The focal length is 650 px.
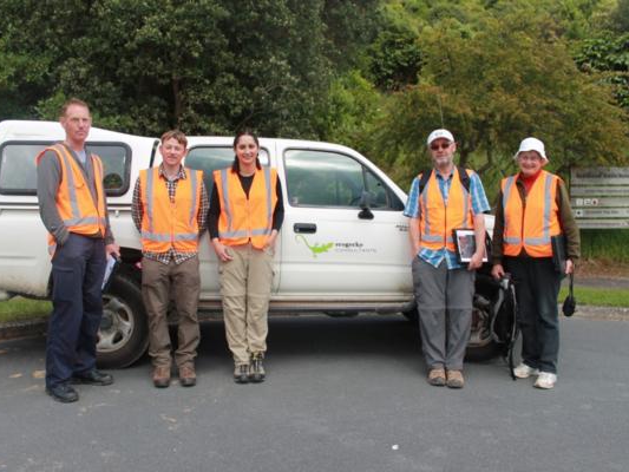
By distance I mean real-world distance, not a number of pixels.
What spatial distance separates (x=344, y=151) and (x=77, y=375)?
9.48 ft

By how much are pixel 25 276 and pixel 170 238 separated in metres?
1.30

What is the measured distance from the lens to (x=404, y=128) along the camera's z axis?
10.2 metres

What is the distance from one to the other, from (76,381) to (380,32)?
15.5 m

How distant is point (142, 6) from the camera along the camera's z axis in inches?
373

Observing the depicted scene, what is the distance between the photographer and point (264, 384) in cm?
521

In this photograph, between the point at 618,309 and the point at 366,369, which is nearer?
the point at 366,369

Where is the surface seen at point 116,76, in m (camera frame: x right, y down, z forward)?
(-3.24, -2.61, 10.63)

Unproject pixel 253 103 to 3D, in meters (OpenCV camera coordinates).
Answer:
(-1.00, -2.16, 10.62)

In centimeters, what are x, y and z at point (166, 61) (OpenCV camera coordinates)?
(-233, -274, 1026)

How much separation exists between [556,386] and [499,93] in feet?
17.0

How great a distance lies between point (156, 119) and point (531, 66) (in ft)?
19.7

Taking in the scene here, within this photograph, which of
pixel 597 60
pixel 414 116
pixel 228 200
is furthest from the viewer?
pixel 597 60

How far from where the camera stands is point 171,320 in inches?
219

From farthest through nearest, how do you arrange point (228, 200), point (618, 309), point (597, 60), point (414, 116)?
point (597, 60) > point (414, 116) > point (618, 309) > point (228, 200)

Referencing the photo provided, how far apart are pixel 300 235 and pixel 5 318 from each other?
348 cm

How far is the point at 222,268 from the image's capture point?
5.25m

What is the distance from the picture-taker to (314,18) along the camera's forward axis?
11.4 metres

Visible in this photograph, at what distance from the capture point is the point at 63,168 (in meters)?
4.61

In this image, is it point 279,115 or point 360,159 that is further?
point 279,115

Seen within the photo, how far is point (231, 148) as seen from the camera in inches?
225

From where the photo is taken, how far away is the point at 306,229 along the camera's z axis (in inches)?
218

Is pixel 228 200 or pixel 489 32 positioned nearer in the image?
pixel 228 200
